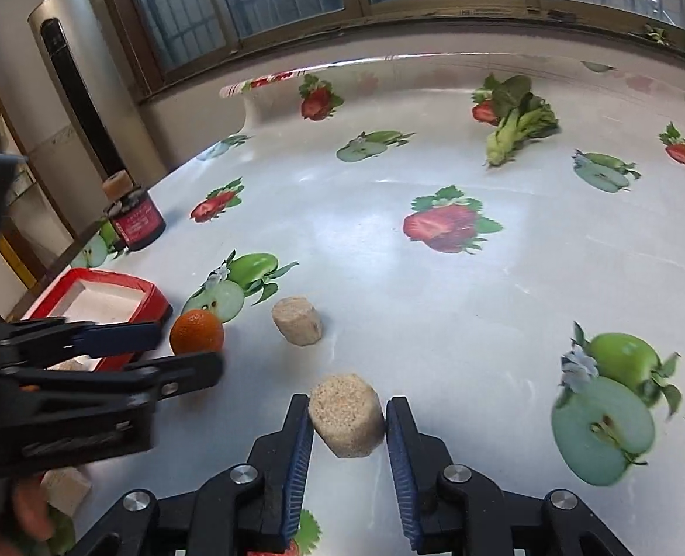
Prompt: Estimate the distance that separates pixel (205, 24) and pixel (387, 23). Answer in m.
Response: They're about 1.139 m apart.

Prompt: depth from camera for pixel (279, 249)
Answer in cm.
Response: Approximately 29.2 cm.

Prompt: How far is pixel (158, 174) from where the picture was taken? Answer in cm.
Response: 183.5 cm, roughly.

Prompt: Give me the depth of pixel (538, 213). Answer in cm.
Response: About 25.2 cm from the camera.

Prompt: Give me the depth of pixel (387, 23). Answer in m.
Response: That's 1.003 m.

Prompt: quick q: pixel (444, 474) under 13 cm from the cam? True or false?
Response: true

